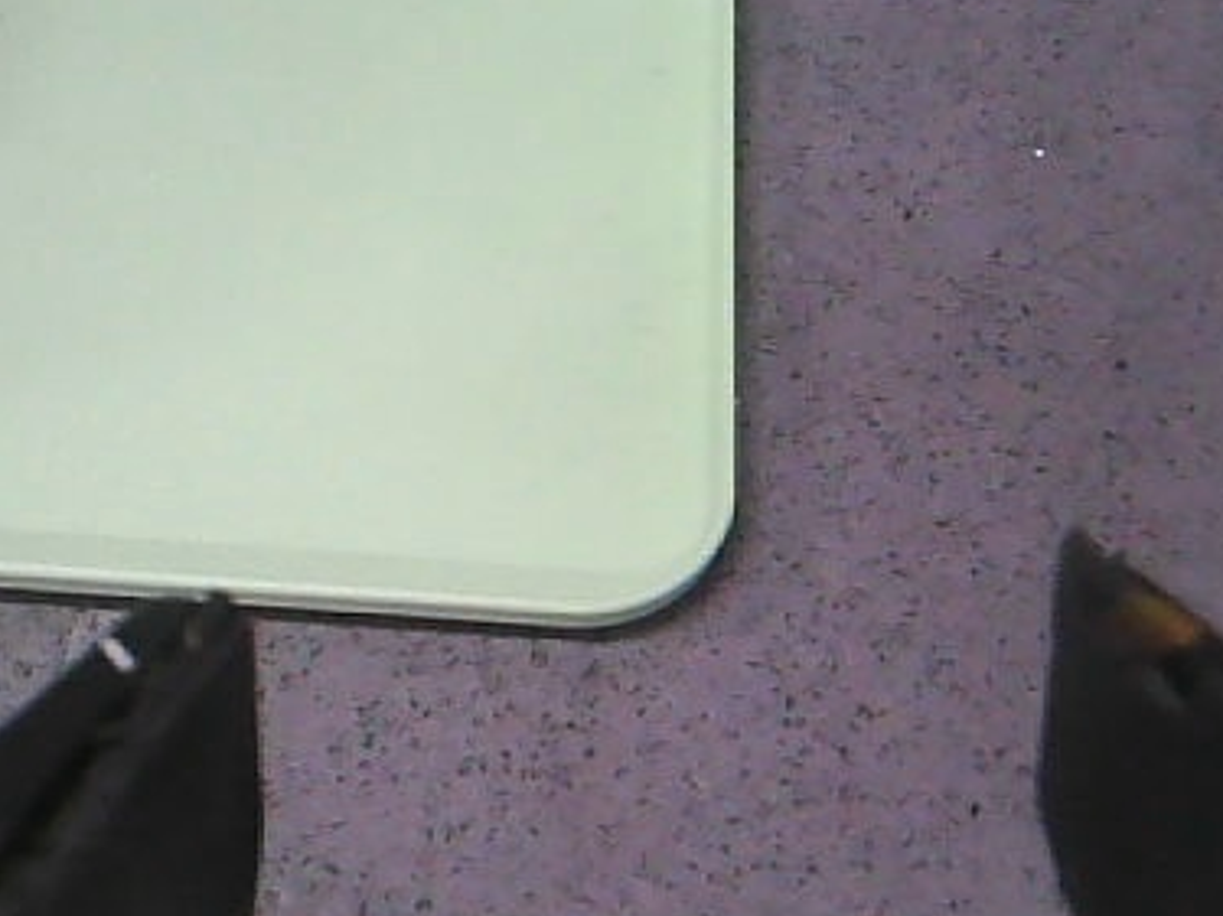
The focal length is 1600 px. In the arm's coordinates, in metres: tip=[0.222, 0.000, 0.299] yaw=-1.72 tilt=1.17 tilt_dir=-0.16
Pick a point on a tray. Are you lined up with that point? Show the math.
Tray: pixel (66, 226)
Going straight down, the gripper lands: below the picture
Error right in the picture ≈ -0.139 m
Error up in the picture ≈ 0.240 m
Picture right, in the arm's axes = (cos(yaw), sin(yaw)) = (cos(-1.72), sin(-1.72)) = (-0.149, -0.989)
Picture up, in the arm's axes = (-sin(yaw), cos(yaw)) = (0.989, -0.149)
Move = error right · picture right + error up · picture up = -0.139 · (-0.149, -0.989) + 0.240 · (0.989, -0.149) = (0.258, 0.102) m
New position = tip + move = (0.222, 0.000) + (0.258, 0.102) = (0.480, 0.102) m
Length of the move = √(0.258² + 0.102²) = 0.277 m
Lined up (within 0.02 m)? 0.277 ≥ 0.02, so no
